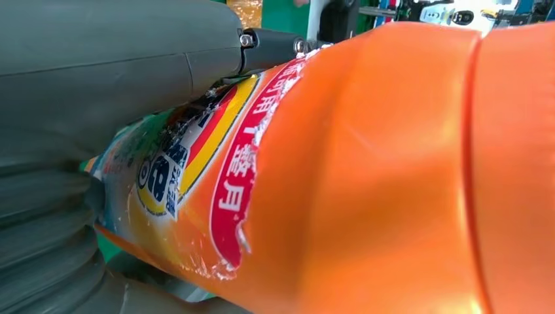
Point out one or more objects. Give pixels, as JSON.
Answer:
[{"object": "label", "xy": [197, 164]}]

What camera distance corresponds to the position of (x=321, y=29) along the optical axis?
936 millimetres
